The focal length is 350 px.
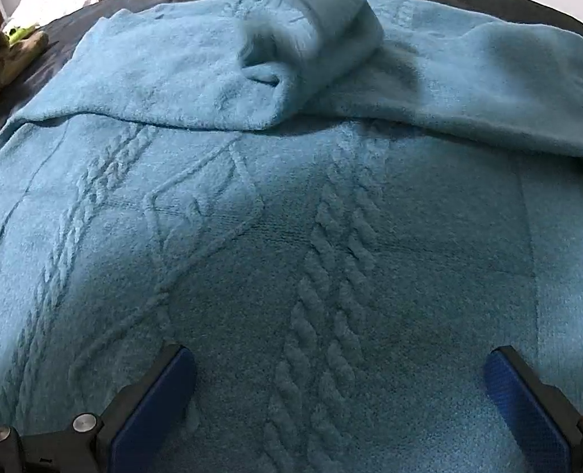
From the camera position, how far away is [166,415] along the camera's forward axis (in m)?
0.088

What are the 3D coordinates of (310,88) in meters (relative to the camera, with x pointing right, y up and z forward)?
(0.008, 0.073, 0.164)

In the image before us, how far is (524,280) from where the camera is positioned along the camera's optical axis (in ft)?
0.367

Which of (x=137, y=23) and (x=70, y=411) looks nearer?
(x=70, y=411)

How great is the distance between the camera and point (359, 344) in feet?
0.359

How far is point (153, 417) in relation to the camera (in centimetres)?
8.2

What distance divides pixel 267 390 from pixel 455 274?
7.8 cm

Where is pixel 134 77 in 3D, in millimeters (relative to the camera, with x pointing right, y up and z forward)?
(-119, 116, 222)

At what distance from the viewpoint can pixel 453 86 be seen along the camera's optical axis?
0.170 metres

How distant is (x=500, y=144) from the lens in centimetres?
14.9

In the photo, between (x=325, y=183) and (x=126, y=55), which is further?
(x=126, y=55)

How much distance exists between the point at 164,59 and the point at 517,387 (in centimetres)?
27.9

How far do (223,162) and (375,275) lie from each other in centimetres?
9.0

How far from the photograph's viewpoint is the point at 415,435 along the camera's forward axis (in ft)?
0.297

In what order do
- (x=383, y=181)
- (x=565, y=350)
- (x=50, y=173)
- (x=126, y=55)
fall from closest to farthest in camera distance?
(x=565, y=350) < (x=383, y=181) < (x=50, y=173) < (x=126, y=55)

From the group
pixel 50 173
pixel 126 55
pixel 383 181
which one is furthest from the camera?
pixel 126 55

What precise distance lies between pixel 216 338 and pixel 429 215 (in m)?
0.094

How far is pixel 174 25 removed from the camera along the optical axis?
26.0cm

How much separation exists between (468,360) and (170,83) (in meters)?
0.227

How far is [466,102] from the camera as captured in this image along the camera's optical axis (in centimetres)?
16.1

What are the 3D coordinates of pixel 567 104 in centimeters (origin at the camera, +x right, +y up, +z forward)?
(15.9, 8.2, 15.0)

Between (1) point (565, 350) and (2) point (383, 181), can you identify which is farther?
(2) point (383, 181)

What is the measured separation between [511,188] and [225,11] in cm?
28.1
